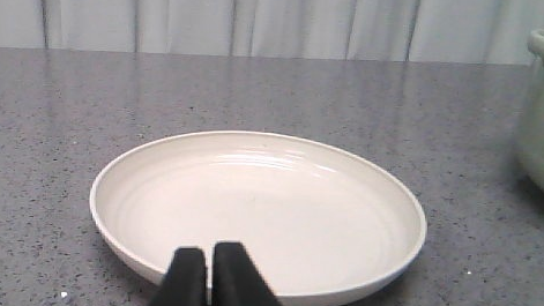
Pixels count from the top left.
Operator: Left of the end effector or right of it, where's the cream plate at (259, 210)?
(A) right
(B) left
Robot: A
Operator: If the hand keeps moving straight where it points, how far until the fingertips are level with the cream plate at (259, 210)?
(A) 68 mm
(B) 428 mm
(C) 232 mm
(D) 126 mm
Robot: C
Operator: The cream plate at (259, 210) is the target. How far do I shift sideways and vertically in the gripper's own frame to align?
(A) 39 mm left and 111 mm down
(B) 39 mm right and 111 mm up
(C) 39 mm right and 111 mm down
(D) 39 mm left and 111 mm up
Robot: C
